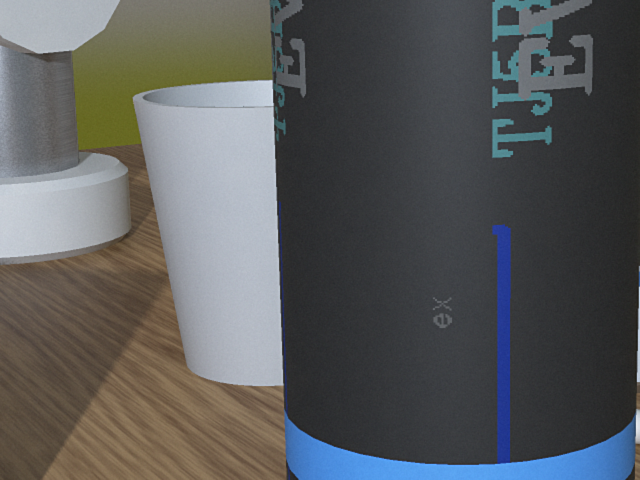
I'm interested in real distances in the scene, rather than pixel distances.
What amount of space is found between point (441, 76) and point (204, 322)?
249 mm

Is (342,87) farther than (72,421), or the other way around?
(72,421)

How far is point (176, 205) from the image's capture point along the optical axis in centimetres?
39.8

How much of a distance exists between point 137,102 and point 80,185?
0.190 m

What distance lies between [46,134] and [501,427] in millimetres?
447

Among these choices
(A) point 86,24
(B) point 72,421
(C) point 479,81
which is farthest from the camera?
(A) point 86,24

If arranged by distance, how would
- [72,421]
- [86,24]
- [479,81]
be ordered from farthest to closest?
[86,24] → [72,421] → [479,81]

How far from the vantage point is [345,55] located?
17.2 cm

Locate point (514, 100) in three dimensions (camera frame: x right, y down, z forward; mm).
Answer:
(25, -18, 168)

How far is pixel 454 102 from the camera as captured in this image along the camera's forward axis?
6.61 inches

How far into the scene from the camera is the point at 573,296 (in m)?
0.177

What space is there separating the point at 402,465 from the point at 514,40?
0.059m

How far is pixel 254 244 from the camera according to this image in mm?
391

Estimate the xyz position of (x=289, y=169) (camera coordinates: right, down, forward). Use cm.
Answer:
(-0.4, -1.0, 18.5)

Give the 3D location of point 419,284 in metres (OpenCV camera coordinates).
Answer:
(0.013, 0.006, 0.174)

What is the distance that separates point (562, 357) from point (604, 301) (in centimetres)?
1.0

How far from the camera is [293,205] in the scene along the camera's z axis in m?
0.186

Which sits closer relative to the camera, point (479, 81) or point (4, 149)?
point (479, 81)

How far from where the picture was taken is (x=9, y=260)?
1.889 ft

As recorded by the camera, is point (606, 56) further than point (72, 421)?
No

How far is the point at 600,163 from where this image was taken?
17.6 centimetres

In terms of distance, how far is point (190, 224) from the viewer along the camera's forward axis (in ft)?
1.301

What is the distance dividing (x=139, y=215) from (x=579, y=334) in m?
0.516
